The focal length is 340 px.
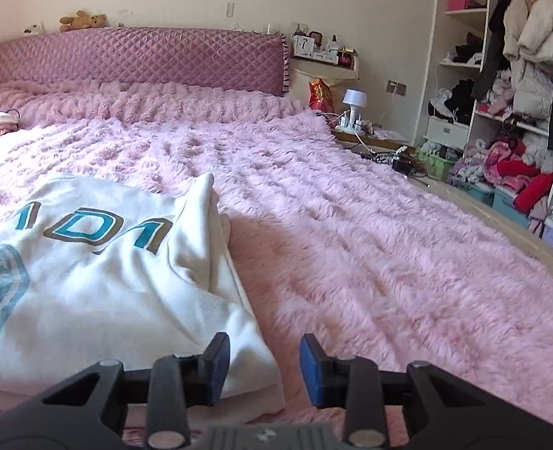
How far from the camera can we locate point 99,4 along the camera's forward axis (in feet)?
5.422

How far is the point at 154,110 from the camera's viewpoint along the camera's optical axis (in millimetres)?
1392

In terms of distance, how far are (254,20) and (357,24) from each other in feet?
2.364

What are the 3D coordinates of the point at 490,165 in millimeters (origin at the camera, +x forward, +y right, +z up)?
(1835, 1348, 405)

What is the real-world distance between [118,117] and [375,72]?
1800mm

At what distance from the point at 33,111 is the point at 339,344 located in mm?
1642

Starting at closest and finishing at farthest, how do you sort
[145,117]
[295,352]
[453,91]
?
1. [295,352]
2. [145,117]
3. [453,91]

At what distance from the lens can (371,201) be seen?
55.4 cm

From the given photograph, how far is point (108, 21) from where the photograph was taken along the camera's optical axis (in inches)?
67.82

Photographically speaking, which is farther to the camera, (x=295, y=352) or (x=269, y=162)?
(x=269, y=162)

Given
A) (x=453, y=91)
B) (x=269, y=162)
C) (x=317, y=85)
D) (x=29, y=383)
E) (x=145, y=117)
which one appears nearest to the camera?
(x=29, y=383)

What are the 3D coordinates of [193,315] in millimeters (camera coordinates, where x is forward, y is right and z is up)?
(183, -47, -50)

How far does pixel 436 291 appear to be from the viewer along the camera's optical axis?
29.6cm

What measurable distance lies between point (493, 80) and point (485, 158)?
0.569 m

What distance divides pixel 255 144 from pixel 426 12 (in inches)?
88.93

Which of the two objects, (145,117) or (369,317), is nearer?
(369,317)

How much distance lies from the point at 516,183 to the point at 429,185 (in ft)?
3.350

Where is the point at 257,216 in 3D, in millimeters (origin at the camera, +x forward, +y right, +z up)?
(412, -23, 10)

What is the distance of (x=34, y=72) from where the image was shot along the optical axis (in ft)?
4.875

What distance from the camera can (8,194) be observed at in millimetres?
401

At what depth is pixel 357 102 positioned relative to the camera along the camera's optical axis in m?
1.424

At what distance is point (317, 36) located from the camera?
1.946m

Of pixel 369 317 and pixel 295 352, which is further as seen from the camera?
pixel 369 317
